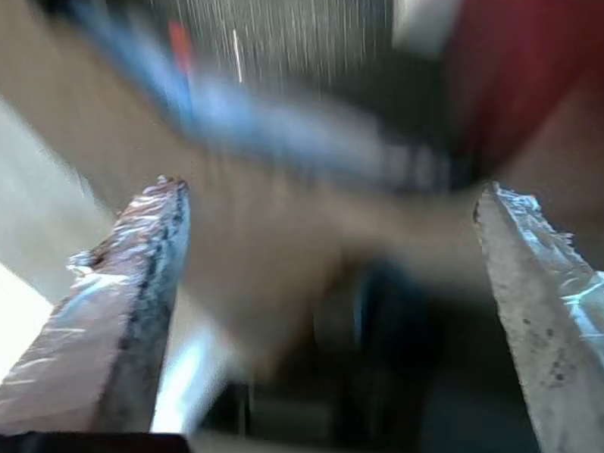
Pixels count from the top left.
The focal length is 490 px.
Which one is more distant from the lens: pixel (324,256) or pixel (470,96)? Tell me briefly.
It would be pixel (324,256).
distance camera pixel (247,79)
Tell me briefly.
45.8 cm, roughly.
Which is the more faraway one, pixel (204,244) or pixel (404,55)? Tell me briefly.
That would be pixel (204,244).
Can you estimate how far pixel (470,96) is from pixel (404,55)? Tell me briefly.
My estimate is 6.1 cm.
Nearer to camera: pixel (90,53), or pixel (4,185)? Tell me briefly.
I'd say pixel (90,53).
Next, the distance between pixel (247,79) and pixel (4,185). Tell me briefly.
I'd say 53.5 cm.
